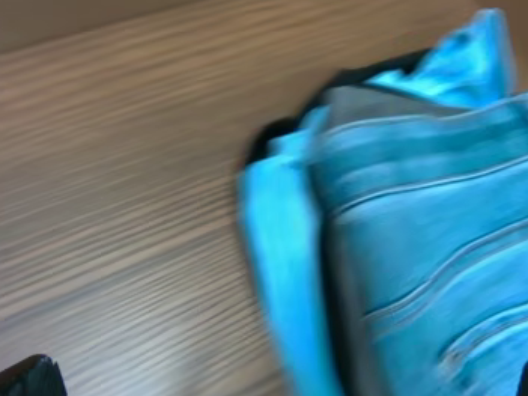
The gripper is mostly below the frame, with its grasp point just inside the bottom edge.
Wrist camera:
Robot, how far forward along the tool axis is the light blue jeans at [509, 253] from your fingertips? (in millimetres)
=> 147 mm
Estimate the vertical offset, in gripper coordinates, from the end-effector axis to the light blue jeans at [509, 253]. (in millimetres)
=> Down: 56 mm
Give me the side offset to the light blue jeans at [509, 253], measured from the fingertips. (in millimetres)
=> Right: 113 mm
